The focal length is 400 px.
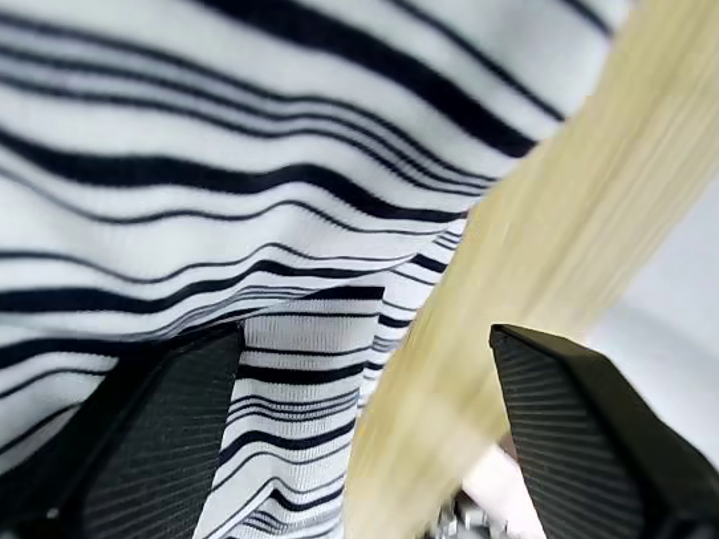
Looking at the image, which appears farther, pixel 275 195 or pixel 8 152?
pixel 275 195

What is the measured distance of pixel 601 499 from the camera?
5.7 cm

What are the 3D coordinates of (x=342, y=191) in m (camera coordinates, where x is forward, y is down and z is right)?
(0.082, -0.015, -0.003)

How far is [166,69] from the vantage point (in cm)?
5.7

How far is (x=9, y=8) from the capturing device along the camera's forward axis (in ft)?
0.16

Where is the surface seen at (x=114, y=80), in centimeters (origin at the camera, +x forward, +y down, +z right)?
(5.4, -2.4, -3.1)

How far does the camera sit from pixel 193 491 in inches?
3.10

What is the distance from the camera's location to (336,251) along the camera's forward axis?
90mm

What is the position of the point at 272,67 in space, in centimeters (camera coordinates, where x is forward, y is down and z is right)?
(6.5, -3.0, -1.3)

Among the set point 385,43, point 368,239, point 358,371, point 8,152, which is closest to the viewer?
point 8,152

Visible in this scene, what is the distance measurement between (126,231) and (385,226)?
0.05m

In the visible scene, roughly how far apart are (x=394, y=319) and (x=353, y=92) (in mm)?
75

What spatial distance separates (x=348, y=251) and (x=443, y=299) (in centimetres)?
7.5

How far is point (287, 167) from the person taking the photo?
0.07 m

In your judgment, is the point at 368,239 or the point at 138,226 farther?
the point at 368,239

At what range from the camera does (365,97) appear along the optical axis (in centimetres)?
7.6

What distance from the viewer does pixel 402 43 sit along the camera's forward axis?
7.5cm

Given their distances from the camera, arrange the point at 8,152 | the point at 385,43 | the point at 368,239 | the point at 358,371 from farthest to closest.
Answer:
the point at 358,371, the point at 368,239, the point at 385,43, the point at 8,152

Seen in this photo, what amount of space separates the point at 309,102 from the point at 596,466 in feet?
0.24

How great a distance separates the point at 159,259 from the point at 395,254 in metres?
0.06

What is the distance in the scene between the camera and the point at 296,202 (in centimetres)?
7.9

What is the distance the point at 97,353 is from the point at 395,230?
65 millimetres
